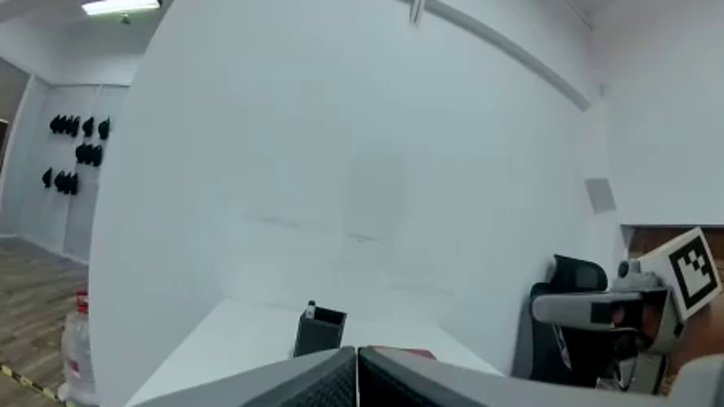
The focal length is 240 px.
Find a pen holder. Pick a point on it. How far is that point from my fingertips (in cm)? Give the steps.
Where the fingertips would meet: at (368, 343), depth ~ 11.0 cm
Pen holder: at (316, 330), depth ~ 45.5 cm
Ahead = object depth - fingertip depth = 45.5 - 11.0 = 34.5 cm
Right of the fingertips ~ -7.7 cm
Down from the fingertips ~ 14.0 cm
Straight-line distance = sqrt(ahead**2 + right**2 + down**2) = sqrt(34.5**2 + (-7.7)**2 + 14.0**2) = 38.0 cm
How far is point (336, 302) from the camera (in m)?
0.804
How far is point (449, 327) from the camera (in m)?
0.898
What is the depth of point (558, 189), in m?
1.029
